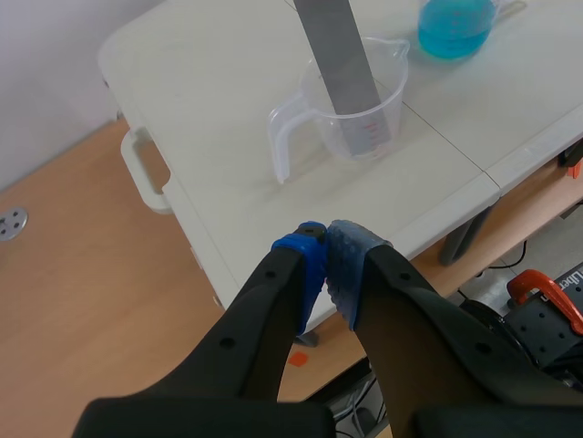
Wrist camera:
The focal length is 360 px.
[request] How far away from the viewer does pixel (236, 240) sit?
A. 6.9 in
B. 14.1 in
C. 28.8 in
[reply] B
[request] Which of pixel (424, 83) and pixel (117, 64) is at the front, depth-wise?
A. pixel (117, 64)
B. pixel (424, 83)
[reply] B
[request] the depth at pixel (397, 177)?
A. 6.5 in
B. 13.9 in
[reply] B
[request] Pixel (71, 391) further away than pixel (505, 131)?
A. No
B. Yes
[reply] B
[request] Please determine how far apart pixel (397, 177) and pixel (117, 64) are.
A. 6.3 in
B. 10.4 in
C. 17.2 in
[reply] C
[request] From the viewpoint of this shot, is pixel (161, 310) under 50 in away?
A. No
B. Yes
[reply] B
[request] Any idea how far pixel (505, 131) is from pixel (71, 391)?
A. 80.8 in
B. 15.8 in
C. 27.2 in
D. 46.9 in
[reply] C
